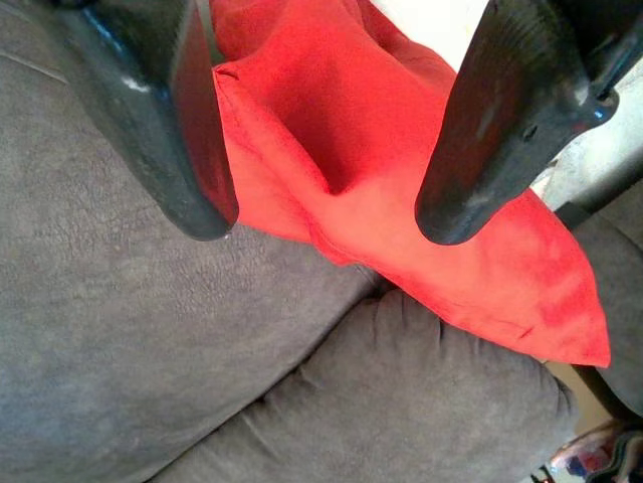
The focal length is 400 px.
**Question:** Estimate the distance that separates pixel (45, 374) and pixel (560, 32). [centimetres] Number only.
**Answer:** 37.5

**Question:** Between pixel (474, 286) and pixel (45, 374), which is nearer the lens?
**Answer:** pixel (474, 286)

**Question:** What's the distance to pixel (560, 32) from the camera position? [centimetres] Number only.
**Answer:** 5.7

